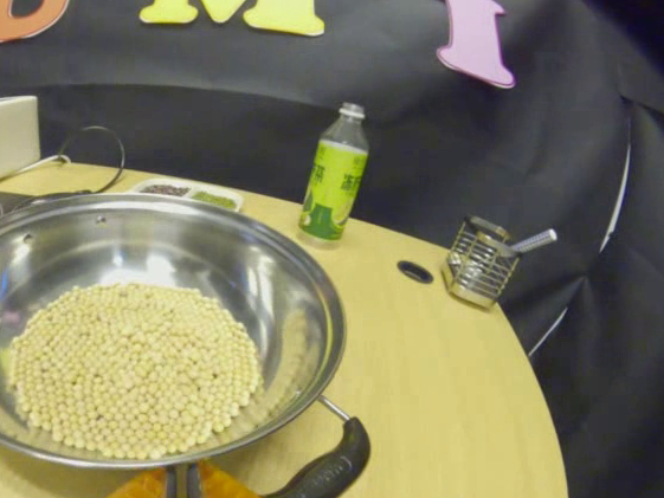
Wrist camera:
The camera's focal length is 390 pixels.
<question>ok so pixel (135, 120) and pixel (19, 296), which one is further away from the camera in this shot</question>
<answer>Pixel (135, 120)</answer>
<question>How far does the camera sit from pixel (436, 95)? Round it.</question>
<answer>67cm</answer>
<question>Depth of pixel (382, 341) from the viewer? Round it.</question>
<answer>35cm</answer>
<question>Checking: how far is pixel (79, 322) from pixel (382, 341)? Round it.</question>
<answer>26cm</answer>
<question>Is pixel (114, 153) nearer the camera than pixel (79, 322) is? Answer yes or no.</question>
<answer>No</answer>
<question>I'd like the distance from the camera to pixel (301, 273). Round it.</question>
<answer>26cm</answer>
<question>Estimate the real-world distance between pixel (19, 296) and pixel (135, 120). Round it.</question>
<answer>60cm</answer>
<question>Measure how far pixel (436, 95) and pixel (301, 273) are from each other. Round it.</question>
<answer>60cm</answer>
